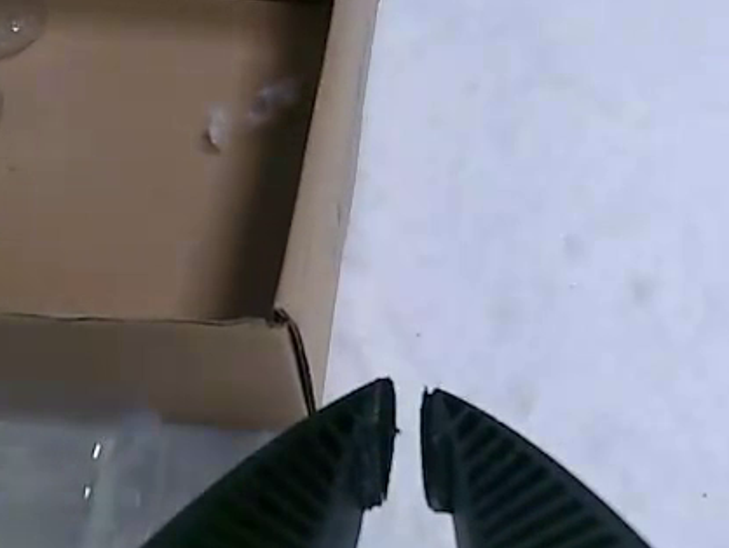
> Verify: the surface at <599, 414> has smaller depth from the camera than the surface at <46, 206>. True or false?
True
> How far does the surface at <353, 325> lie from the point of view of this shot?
Roughly 0.196 m
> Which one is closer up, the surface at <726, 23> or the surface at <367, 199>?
The surface at <367, 199>
